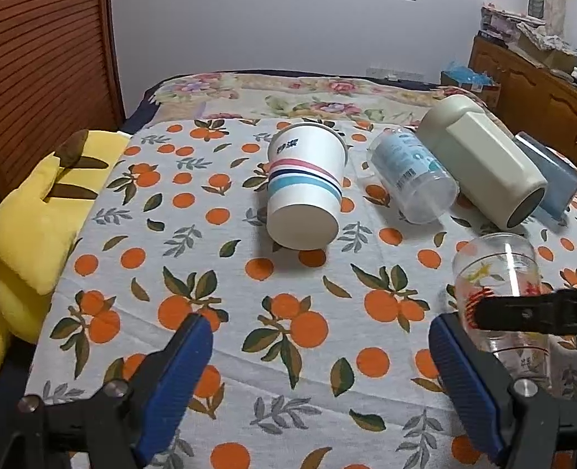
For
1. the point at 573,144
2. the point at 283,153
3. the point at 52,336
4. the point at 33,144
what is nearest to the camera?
the point at 52,336

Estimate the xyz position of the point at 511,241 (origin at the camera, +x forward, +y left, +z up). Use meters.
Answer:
(0.174, -0.132, -0.005)

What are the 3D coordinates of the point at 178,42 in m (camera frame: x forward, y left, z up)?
(1.747, 0.682, 1.131)

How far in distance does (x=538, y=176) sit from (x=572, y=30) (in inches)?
85.17

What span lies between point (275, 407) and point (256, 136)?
297 mm

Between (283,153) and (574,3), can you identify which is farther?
(574,3)

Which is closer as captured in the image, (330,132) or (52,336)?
(52,336)

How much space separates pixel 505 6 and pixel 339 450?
2627mm

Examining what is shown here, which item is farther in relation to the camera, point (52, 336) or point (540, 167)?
point (540, 167)

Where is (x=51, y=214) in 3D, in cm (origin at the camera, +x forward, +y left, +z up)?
(37.8, 31.9, 2.5)

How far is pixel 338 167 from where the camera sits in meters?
0.27

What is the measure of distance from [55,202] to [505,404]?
0.55 m

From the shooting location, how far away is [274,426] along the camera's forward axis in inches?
6.37

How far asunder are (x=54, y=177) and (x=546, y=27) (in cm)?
246.6

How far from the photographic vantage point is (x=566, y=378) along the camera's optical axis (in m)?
0.17

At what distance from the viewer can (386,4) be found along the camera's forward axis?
1665 mm

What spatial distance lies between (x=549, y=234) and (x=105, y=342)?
16.21 inches

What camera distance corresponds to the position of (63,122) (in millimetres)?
731

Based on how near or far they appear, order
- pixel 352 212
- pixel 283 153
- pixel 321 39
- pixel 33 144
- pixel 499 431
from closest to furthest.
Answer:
1. pixel 499 431
2. pixel 283 153
3. pixel 352 212
4. pixel 33 144
5. pixel 321 39

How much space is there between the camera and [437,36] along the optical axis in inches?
71.29

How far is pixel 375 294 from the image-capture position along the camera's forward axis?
9.04 inches

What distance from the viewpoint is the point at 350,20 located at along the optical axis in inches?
68.45

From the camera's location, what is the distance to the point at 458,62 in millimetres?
1938
